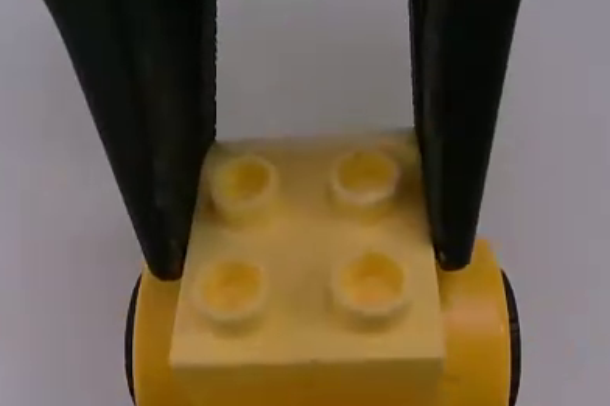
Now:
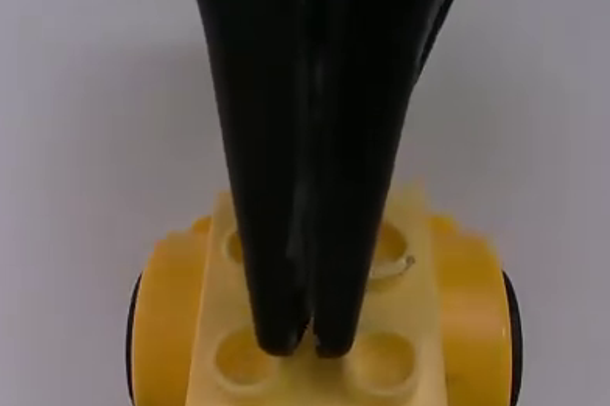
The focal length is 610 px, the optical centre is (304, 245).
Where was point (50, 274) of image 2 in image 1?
[52, 275]
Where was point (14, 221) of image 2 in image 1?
[17, 222]
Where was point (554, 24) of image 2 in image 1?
[555, 27]
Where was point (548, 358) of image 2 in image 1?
[548, 358]
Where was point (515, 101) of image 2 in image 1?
[516, 104]
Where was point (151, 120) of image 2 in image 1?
hidden
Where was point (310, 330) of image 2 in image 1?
moved
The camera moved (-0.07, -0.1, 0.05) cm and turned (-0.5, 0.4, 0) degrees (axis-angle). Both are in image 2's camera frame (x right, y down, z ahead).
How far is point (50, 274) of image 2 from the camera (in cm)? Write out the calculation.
In image 1: (52, 275)
Lens distortion: small
Without the rotation = (52, 275) rotated by (0.5, -0.4, 0) degrees = (47, 270)
Disparity in y = 270 − 274 = -4 px, too small to triangulate
Depth by eye ≈ 13.1 cm
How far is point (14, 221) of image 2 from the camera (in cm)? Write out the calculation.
In image 1: (17, 222)
Lens distortion: small
Without the rotation = (17, 222) rotated by (0.5, -0.4, 0) degrees = (12, 217)
Disparity in y = 217 − 221 = -4 px, too small to triangulate
Depth by eye ≈ 13.9 cm
